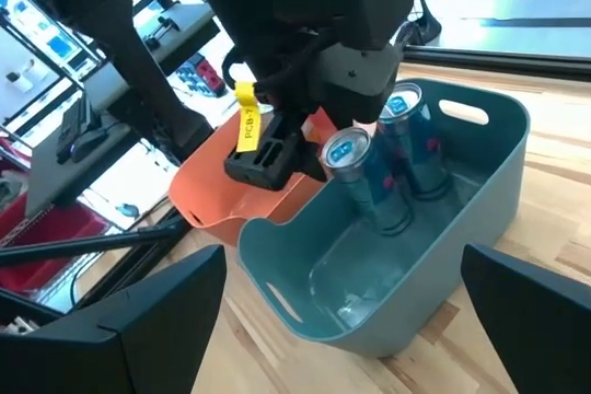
Ignoring sideways offset, the soda can located at <349, 164> is ahead of the fingertips along the gripper's pointing direction by 23.2 cm.
Lining my fingers up with the soda can located at <349, 164> takes a sideways move of 2.2 cm right.
